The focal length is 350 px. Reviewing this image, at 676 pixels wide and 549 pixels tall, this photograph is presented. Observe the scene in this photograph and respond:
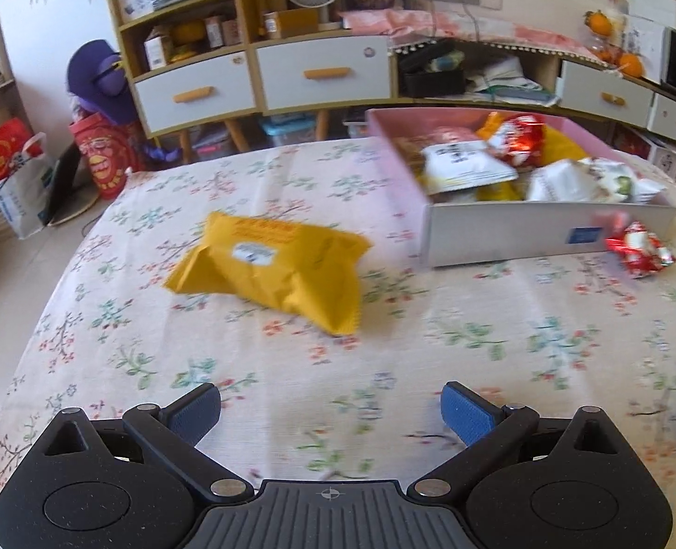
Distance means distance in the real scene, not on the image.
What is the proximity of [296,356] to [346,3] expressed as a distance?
1.184 metres

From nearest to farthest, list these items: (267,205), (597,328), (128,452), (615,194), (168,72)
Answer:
(128,452) → (597,328) → (615,194) → (267,205) → (168,72)

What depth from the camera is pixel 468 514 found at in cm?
4.8

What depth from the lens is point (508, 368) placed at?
0.161 m

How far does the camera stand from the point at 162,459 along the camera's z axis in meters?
0.064

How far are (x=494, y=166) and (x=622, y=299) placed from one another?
0.128 m

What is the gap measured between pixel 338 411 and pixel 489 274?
129mm

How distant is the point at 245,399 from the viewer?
165 mm

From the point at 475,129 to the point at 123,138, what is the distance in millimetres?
1162

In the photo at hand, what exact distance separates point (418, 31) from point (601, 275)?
88.3cm

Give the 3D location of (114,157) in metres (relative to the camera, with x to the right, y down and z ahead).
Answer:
(-0.786, -0.434, 1.008)

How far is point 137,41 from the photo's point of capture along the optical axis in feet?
2.489

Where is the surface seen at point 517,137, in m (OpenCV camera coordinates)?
(0.150, -0.118, 0.250)

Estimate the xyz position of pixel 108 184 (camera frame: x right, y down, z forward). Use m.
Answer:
(-0.847, -0.353, 1.062)

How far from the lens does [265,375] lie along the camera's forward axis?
17.4 centimetres

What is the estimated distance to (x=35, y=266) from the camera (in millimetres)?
897

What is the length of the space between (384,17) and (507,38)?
36.7 centimetres

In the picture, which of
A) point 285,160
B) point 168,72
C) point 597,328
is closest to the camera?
point 597,328

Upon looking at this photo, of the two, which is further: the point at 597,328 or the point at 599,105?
the point at 599,105

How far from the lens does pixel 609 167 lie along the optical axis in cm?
20.4

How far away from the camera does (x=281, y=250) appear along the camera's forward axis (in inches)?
7.19

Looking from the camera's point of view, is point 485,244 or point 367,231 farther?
point 367,231

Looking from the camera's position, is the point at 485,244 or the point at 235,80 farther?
the point at 235,80
